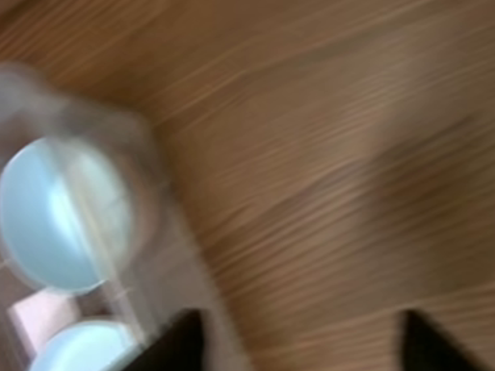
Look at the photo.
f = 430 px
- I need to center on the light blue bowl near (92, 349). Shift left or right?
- Going by the photo, left.
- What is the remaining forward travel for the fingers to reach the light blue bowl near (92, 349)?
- 21.7 cm in the pointing direction.
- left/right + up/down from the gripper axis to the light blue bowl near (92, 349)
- Move the gripper 18.8 cm to the left and 23.4 cm down.
